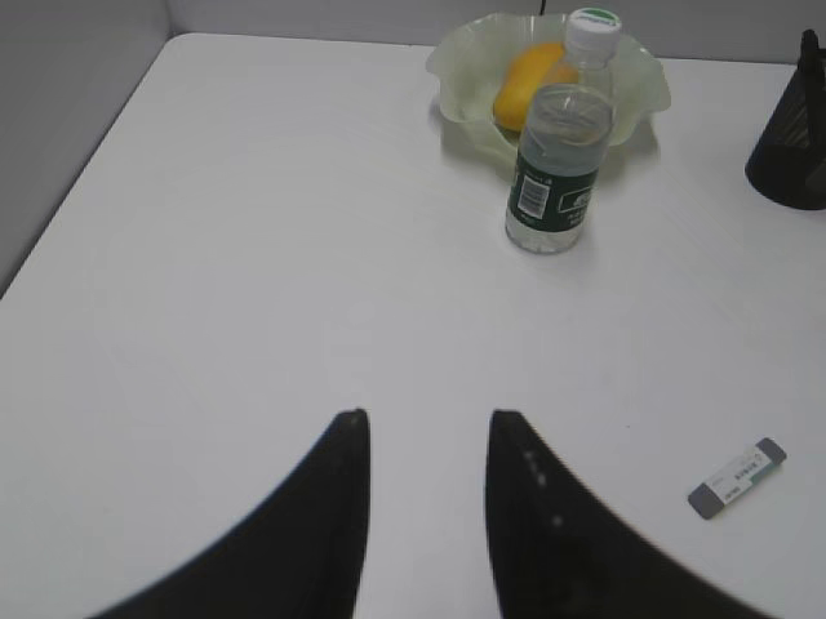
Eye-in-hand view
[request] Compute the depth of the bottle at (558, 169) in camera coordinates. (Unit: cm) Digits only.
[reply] 42.6
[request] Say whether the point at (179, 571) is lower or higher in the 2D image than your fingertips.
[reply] lower
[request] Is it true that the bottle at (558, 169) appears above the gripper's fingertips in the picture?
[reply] yes
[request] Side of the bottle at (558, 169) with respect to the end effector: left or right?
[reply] right
